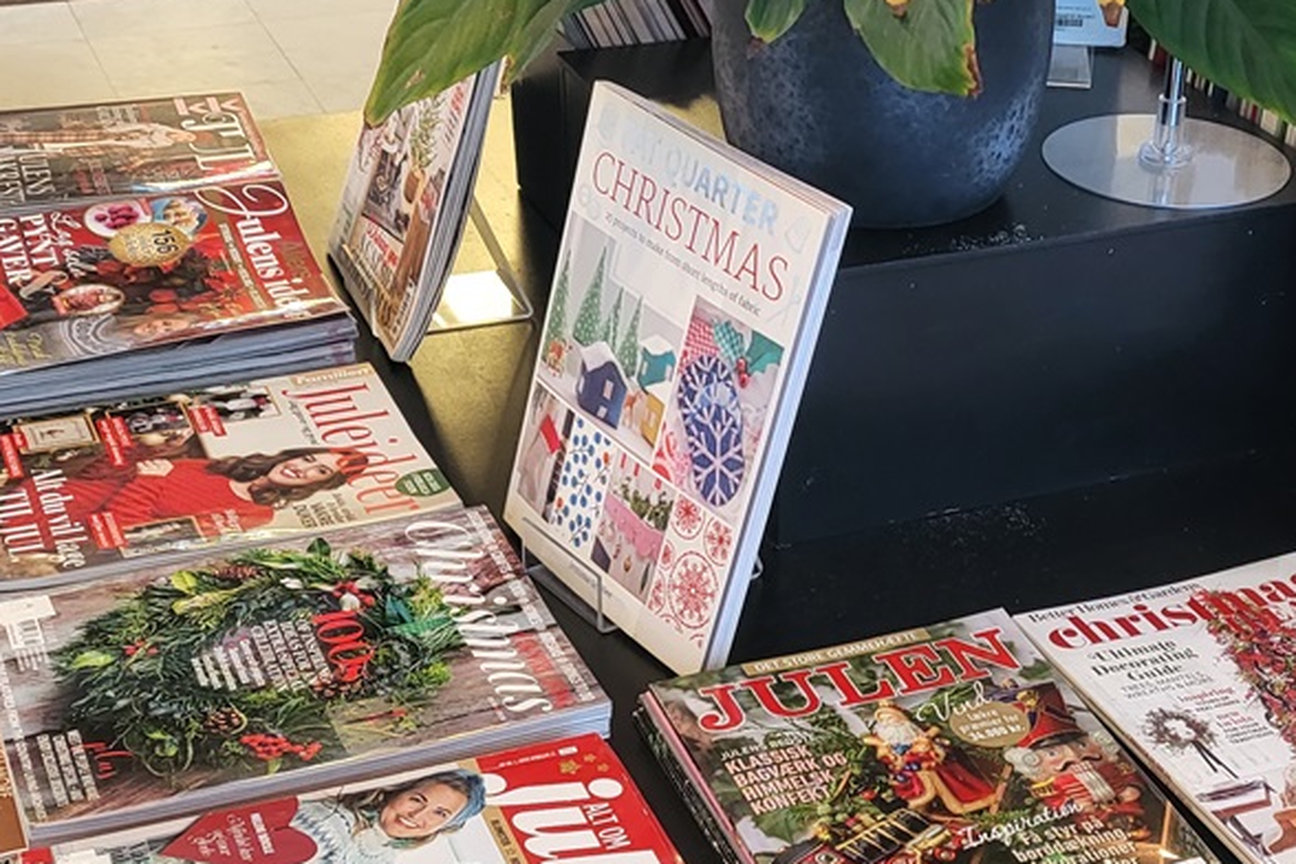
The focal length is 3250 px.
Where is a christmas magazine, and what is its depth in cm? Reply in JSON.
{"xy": [272, 666], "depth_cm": 160.2}
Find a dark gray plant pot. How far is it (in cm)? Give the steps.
Position in the image: (867, 106)
Opposite edges: (719, 65), (1037, 117)
Size in the image = √((1037 - 719)² + (117 - 65)²) = 322 px
Physical size ≈ 17.4 cm
Depth = focal length · physical size / size in the image = 3250 · 17.4 / 322 = 175.6 cm
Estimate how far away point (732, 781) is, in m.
1.578
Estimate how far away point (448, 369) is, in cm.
193.2
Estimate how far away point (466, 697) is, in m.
1.600
